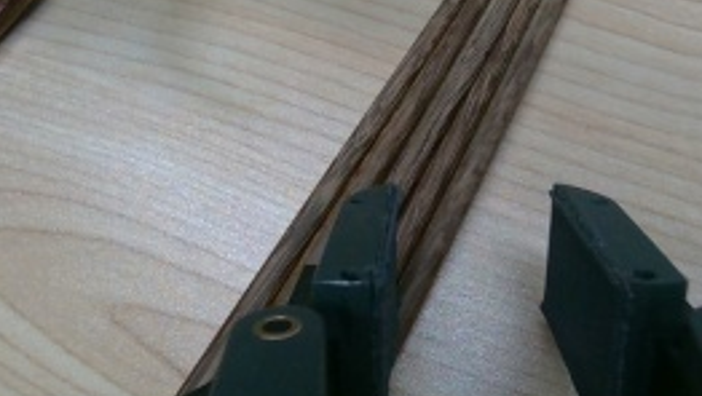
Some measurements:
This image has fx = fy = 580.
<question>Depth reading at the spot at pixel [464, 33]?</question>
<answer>14.0 cm</answer>
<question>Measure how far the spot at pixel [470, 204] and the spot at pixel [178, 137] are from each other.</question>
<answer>6.9 cm</answer>
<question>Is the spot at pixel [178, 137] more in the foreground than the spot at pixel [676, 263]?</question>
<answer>No</answer>
